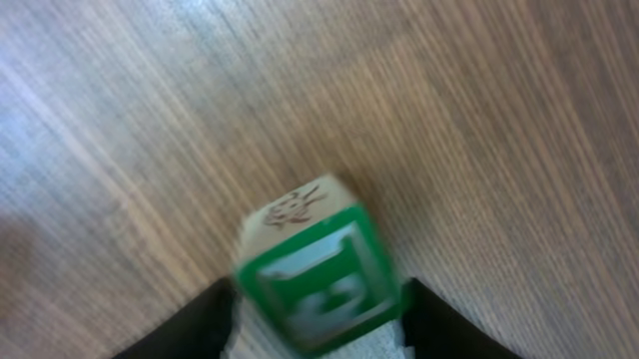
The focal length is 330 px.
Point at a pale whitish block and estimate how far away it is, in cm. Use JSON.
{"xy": [322, 197], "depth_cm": 8.3}
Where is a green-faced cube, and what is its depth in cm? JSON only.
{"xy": [316, 278], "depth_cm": 7.3}
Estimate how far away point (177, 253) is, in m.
0.094
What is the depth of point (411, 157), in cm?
9.8
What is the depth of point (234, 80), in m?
0.085
